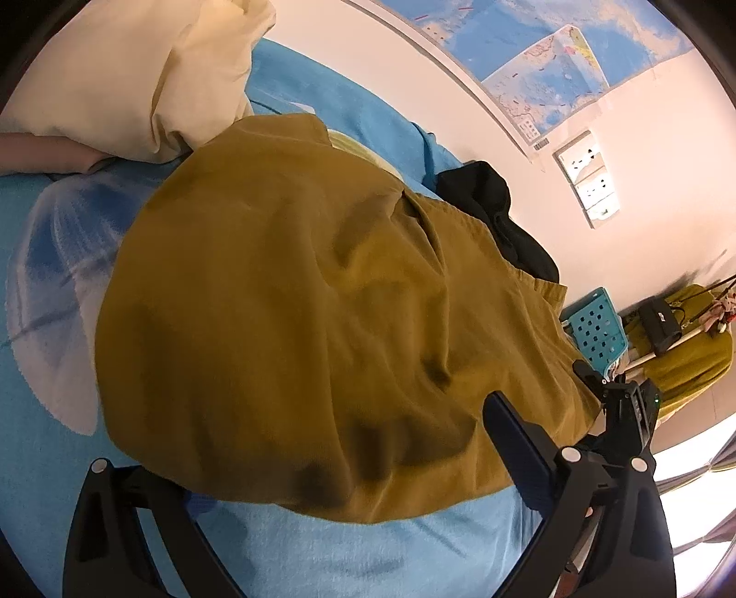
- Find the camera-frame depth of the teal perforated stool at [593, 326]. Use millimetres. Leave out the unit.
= 674
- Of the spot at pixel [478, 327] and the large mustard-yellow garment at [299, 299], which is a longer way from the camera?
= spot at pixel [478, 327]
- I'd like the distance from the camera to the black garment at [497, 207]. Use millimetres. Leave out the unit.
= 377
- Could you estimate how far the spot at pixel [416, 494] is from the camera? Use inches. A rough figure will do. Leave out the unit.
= 4
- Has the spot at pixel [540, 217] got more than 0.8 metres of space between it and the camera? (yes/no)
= no
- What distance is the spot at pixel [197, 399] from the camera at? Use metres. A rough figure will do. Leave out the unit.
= 0.06
